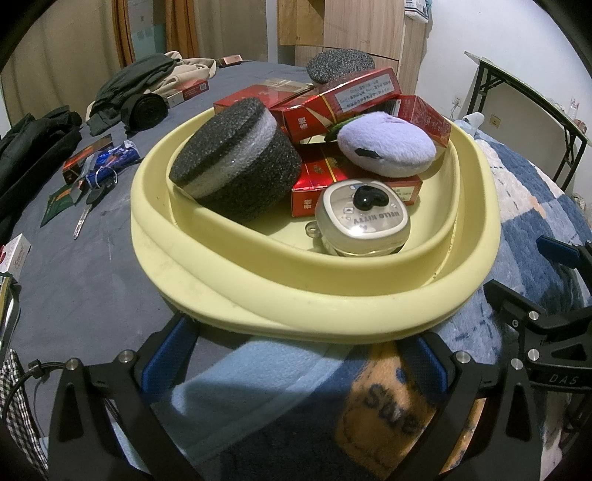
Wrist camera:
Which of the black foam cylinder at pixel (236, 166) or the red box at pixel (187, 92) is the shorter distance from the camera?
It looks like the black foam cylinder is nearer.
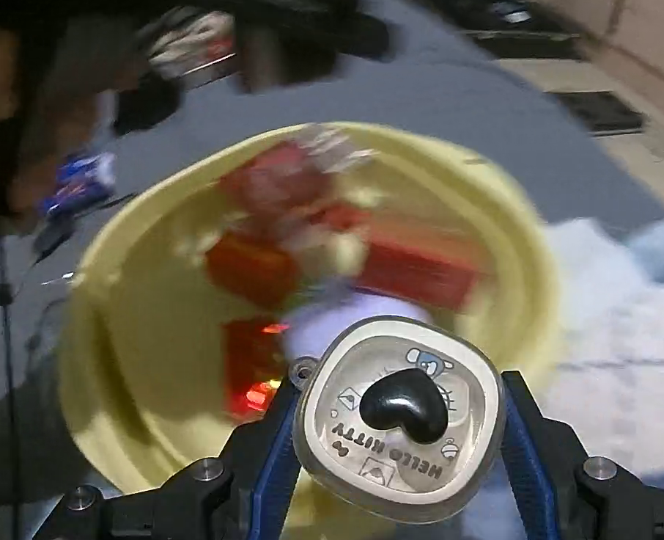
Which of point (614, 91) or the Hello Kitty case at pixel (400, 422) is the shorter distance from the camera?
It looks like the Hello Kitty case at pixel (400, 422) is nearer.
